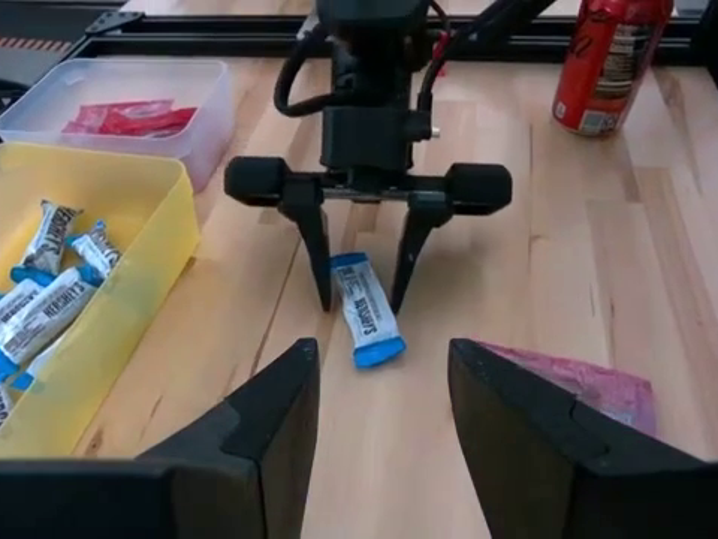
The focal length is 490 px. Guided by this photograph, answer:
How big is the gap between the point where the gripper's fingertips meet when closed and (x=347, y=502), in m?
0.184

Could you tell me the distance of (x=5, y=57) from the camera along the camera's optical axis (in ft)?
8.630

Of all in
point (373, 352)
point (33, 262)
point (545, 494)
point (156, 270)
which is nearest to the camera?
point (545, 494)

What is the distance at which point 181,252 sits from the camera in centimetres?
36.4

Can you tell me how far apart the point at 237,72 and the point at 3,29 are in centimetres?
332.0

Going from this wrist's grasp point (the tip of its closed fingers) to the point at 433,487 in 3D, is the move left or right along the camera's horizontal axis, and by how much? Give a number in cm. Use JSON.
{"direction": "right", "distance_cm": 3.4}

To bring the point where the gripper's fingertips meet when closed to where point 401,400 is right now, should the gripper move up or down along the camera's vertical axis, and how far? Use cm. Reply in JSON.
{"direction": "down", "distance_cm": 6.0}

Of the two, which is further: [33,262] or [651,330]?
[33,262]

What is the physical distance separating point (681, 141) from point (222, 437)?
0.507m

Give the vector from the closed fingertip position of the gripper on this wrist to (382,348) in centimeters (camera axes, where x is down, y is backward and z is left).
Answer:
(3.0, -19.9, -0.8)

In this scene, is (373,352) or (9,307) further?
(9,307)

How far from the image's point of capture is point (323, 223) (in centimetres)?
32.5

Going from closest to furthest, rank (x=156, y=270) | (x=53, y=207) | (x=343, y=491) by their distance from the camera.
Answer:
(x=343, y=491) → (x=156, y=270) → (x=53, y=207)

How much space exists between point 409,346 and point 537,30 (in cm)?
42.7

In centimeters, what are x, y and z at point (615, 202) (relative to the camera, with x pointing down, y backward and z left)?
(-5.3, -39.7, -20.6)

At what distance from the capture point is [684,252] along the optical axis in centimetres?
36.0

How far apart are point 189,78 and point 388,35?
27.6 cm

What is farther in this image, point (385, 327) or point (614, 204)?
point (614, 204)

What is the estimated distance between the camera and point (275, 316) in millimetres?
341

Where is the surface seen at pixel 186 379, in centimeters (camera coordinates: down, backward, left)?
(7.2, -31.2, 11.4)

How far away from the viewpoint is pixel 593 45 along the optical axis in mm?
394

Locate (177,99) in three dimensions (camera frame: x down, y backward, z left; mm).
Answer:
(-171, -481, 183)

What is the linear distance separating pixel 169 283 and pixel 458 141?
0.287m

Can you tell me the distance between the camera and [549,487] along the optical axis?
0.214ft

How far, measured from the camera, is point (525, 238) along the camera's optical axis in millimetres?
376

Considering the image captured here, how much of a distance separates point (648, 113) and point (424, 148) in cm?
22.0

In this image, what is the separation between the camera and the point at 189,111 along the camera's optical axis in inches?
18.16
